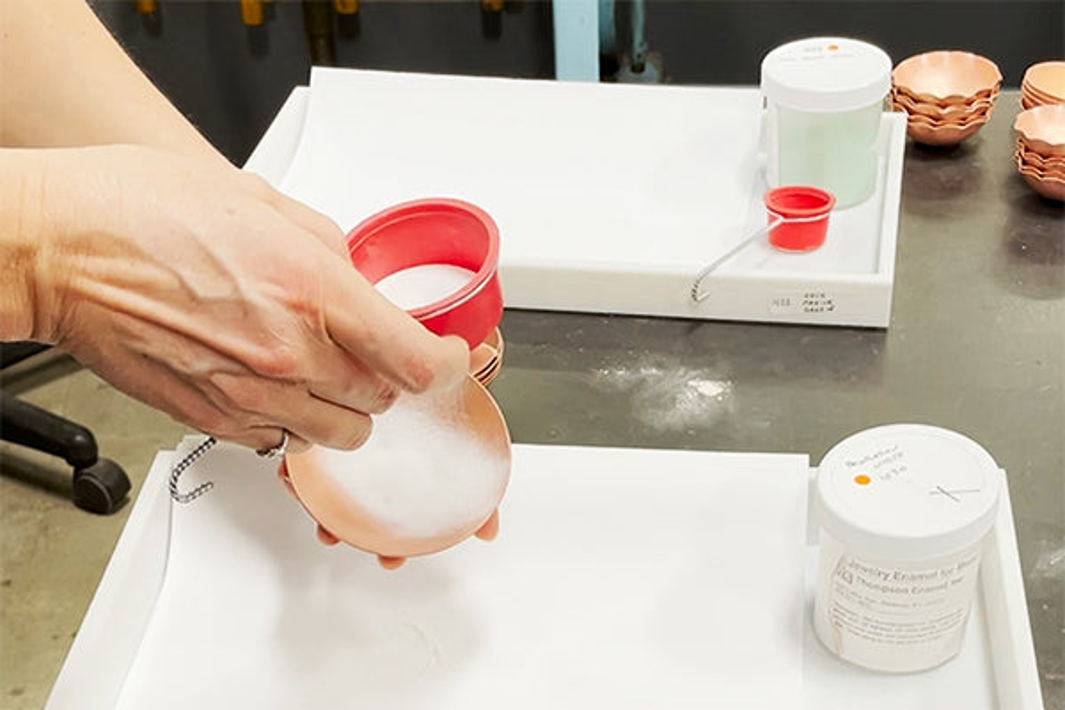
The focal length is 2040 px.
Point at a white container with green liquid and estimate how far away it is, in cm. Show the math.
Location: (824, 114)
Edges: (824, 38), (838, 206)
Apparent size = √((838 - 824)² + (206 - 38)²) = 169 px
Real size ≈ 10.3 cm
Depth = focal length · real size / apparent size = 2040 · 10.3 / 169 = 124.3 cm
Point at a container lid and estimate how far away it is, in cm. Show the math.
Location: (907, 492)
Edges: (817, 492), (998, 492)
Apparent size = 998 - 817 = 181 px
Real size ≈ 8.2 cm
Depth = focal length · real size / apparent size = 2040 · 8.2 / 181 = 92.4 cm
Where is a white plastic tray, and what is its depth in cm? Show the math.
Location: (588, 192)
Edges: (274, 123), (891, 261)
Apparent size = √((891 - 274)² + (261 - 123)²) = 632 px
Real size ≈ 41.0 cm
Depth = focal length · real size / apparent size = 2040 · 41.0 / 632 = 132.3 cm
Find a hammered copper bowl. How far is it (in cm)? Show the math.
Location: (412, 474)
Edges: (311, 515), (508, 437)
Apparent size = √((508 - 311)² + (515 - 437)²) = 212 px
Real size ≈ 10.3 cm
Depth = focal length · real size / apparent size = 2040 · 10.3 / 212 = 99.1 cm
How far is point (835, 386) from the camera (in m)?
1.16
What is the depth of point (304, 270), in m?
0.87
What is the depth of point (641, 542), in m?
1.05
